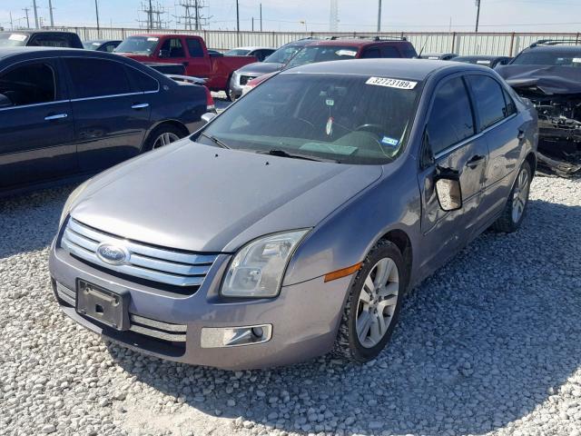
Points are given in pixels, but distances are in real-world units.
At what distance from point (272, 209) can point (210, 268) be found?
1.54 feet

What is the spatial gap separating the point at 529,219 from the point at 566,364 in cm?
290

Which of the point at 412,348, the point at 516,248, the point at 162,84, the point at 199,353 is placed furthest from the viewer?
the point at 162,84

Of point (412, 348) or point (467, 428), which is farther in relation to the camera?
point (412, 348)

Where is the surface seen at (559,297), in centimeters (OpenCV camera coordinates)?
(191, 56, 418)

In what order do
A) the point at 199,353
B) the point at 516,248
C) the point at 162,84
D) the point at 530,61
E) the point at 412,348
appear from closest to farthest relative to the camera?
the point at 199,353 < the point at 412,348 < the point at 516,248 < the point at 162,84 < the point at 530,61

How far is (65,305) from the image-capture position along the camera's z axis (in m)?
3.15

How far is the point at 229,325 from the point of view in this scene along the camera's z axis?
2.67 meters

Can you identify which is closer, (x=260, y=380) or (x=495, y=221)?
(x=260, y=380)

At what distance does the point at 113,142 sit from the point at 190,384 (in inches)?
157

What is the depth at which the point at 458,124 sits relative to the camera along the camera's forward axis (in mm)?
4102

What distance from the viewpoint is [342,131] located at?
12.4ft

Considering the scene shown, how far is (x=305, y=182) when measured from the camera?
320cm

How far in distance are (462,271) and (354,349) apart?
1.83m

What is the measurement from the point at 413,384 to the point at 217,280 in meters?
1.22

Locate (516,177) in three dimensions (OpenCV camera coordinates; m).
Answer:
(2.02, -0.36, 5.24)

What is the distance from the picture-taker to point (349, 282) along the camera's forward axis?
2.89m

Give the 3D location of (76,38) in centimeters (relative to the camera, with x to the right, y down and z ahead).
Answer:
(-443, -371, 1219)

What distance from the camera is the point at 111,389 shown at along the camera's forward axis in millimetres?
3006

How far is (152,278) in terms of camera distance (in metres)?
2.73

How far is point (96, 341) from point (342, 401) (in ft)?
4.89

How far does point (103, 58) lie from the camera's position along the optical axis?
21.1 ft
